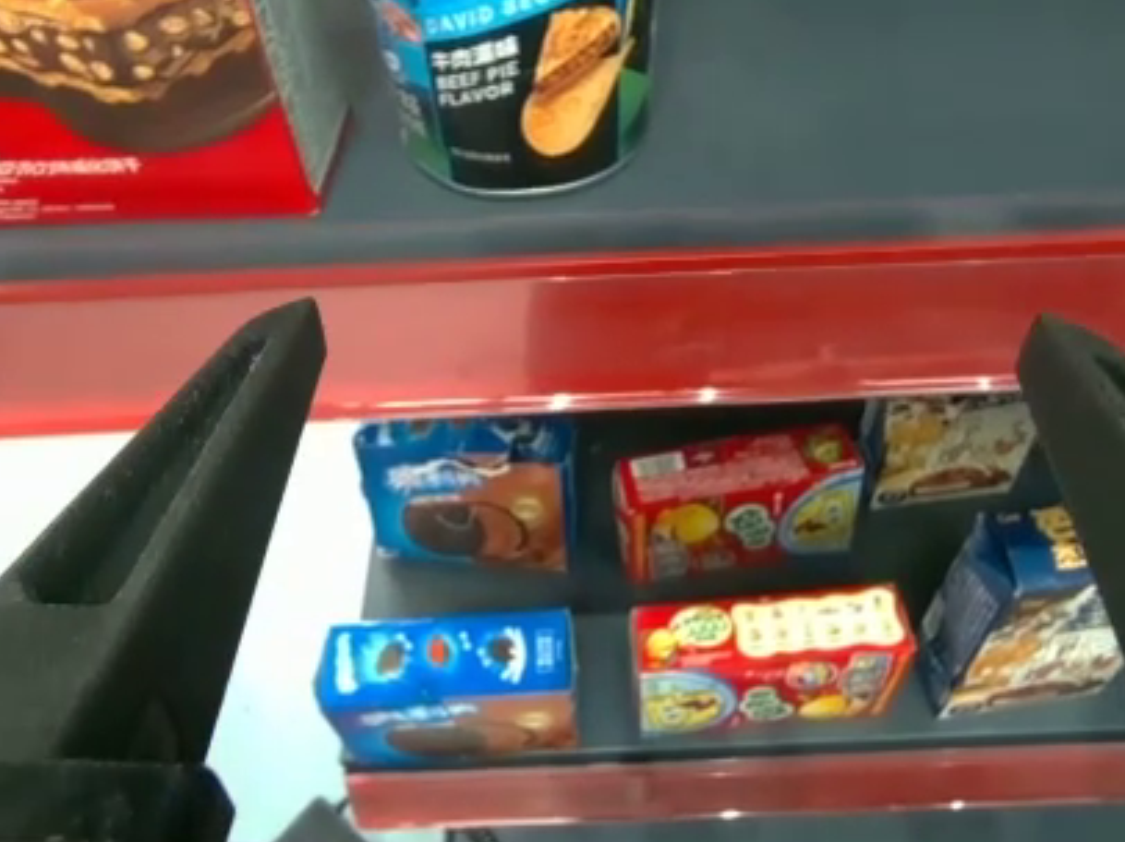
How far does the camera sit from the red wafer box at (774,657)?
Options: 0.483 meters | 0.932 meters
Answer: 0.483 meters
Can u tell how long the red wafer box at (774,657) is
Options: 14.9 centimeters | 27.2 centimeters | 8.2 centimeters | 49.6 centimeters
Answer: 14.9 centimeters
